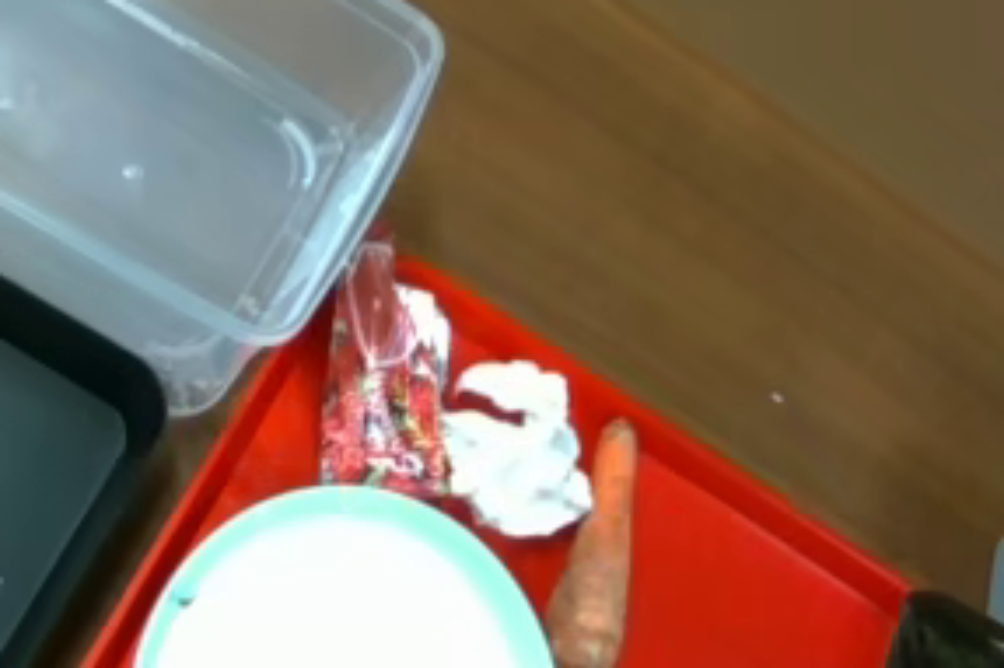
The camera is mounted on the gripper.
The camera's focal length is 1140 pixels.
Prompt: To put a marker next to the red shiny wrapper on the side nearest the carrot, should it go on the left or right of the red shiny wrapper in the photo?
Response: right

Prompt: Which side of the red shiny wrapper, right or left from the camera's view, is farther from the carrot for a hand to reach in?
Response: left

